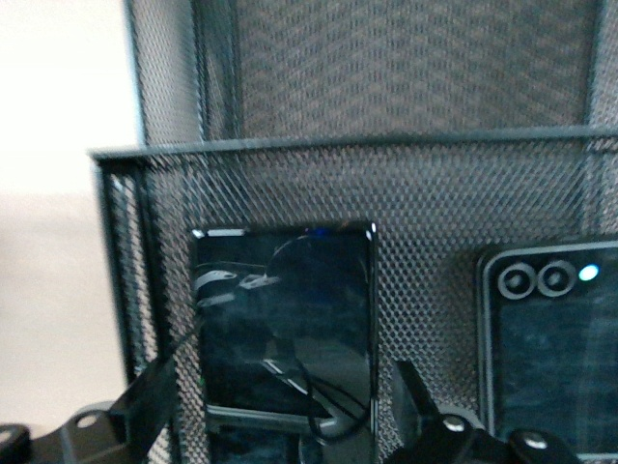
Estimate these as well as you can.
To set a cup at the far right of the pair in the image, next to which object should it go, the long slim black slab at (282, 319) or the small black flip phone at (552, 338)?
the small black flip phone
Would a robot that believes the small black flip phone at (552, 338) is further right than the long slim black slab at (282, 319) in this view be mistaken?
no
